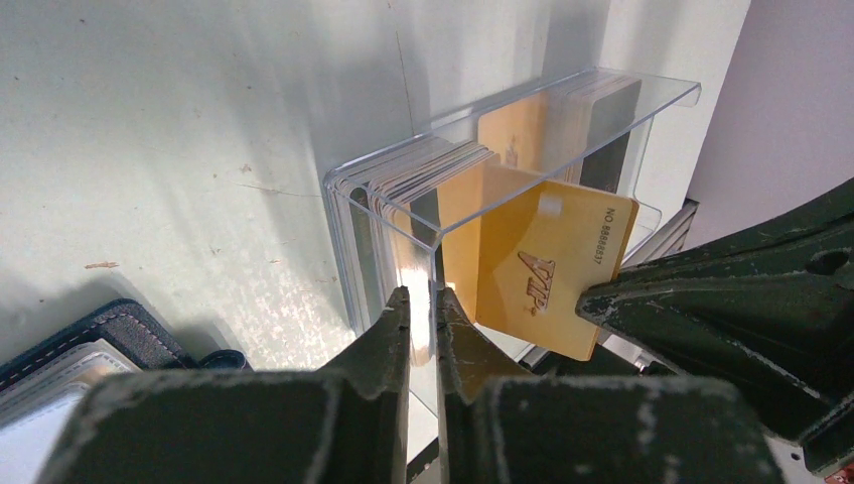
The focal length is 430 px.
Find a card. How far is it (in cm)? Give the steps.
Location: (556, 232)
Endpoints: (481, 240), (608, 281)
Size in pixels = sqrt((608 - 481)^2 + (281 - 240)^2) = 133 px
Real size: about 5.5 cm
Distance from the camera = focal length * real size / size in pixels = 430 * 5.5 / 133 = 17.8 cm
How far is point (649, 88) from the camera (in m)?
0.23
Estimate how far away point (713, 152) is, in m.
0.55
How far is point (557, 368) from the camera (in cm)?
42.1
